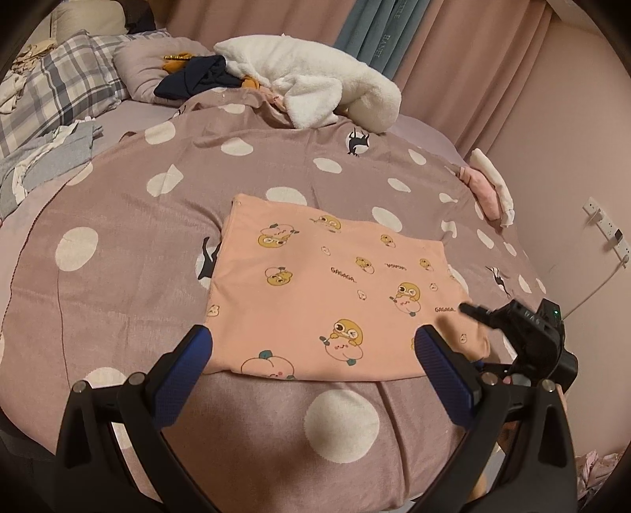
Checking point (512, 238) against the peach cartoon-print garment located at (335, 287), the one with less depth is the peach cartoon-print garment located at (335, 287).
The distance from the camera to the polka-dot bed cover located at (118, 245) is 19.0 cm.
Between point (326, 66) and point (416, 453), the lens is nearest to point (416, 453).
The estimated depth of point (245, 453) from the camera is 12.2 cm.
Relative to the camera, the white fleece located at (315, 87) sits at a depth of 47.7 cm.
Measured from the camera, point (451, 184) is 63.1 cm away.
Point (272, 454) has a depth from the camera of 12.7 cm.
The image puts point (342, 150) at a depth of 55.7 cm.
